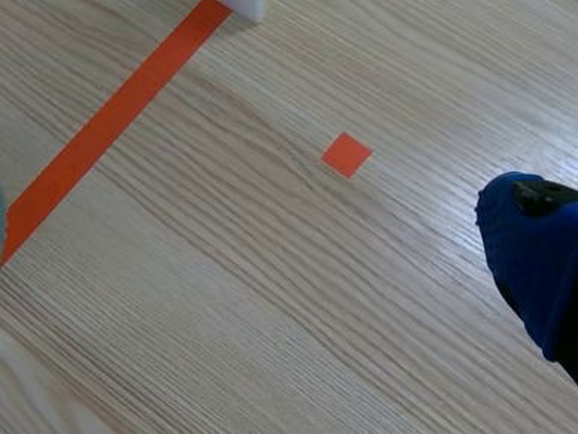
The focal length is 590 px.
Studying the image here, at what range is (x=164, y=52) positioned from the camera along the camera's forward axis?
329 millimetres

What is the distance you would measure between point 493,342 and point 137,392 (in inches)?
6.71

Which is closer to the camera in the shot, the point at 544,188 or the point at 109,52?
the point at 544,188

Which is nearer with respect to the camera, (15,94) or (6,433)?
(6,433)

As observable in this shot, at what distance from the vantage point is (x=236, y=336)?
0.29m

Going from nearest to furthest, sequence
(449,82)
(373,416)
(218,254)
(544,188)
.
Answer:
(544,188) < (373,416) < (218,254) < (449,82)

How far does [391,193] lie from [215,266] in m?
0.10

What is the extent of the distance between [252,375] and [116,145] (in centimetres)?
14.1

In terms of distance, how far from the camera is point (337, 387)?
0.911ft

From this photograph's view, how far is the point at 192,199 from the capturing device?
0.30 metres

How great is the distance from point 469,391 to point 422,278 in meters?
0.06

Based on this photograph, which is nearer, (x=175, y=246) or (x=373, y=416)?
(x=373, y=416)

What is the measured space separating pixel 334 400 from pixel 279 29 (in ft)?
0.67

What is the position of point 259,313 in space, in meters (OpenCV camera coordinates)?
(-0.014, 0.047, 0.288)

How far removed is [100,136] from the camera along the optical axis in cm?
31.7

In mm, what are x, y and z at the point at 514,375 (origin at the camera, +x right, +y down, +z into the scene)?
(106, 74, 276)

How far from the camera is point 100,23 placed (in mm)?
336

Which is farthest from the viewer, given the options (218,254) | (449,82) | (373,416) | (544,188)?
(449,82)

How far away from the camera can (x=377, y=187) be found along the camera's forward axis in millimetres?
303

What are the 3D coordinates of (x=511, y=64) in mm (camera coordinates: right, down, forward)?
(125, -85, 319)

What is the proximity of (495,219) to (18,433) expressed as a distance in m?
0.26

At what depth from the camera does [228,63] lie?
1.069ft

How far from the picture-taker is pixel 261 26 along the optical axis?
13.06 inches
